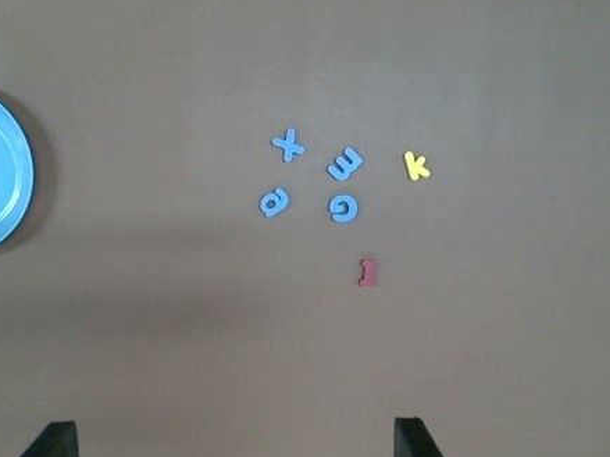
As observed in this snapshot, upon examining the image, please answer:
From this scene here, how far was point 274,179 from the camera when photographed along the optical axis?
0.623 metres

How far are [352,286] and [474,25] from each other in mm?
329

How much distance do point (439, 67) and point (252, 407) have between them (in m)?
0.459

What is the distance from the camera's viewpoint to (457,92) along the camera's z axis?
2.052 ft

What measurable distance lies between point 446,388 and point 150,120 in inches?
18.77

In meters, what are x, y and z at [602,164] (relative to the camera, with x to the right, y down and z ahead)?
(0.346, -0.075, 0.646)

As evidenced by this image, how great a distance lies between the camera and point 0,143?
59.1 cm

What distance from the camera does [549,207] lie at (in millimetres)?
648

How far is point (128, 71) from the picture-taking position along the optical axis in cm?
59.8

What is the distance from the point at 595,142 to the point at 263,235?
401 mm

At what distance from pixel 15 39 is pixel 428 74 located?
0.469m

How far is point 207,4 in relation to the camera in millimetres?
596

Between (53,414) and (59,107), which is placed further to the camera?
(53,414)

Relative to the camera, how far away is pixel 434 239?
643 mm

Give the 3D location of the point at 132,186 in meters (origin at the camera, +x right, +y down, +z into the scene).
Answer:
(-0.200, -0.048, 0.613)

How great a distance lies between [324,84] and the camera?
2.015 ft

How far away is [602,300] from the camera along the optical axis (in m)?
0.665

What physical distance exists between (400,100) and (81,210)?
1.281 ft

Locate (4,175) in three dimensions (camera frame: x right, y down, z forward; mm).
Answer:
(-345, -61, 596)
